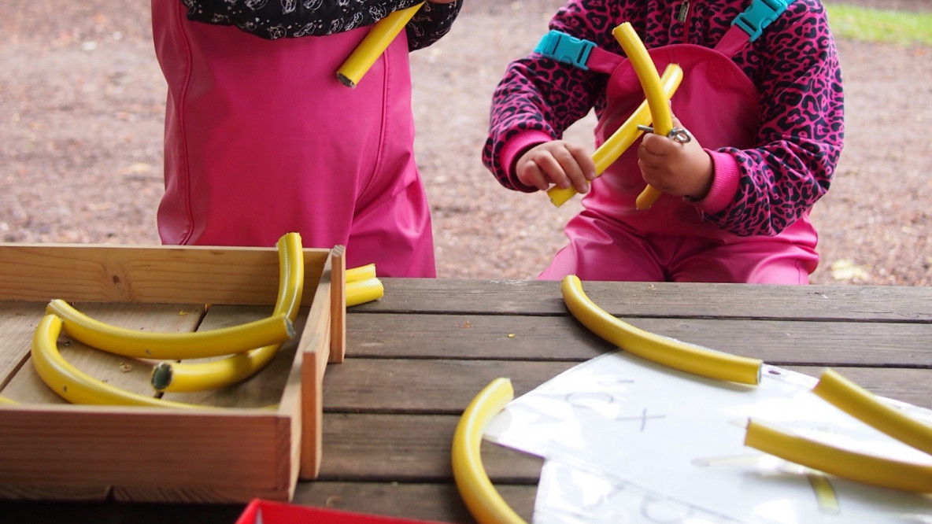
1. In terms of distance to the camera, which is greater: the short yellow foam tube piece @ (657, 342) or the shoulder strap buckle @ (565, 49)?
Looks like the shoulder strap buckle.
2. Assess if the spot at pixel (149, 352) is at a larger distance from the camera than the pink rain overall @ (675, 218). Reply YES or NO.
NO
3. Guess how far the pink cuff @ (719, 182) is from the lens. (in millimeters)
Depth: 1219 mm.
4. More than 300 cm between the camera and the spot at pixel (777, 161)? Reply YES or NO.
NO
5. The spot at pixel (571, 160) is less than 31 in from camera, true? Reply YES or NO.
NO
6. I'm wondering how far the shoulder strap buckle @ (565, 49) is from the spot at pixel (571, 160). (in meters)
Roughly 0.212 m in a straight line.
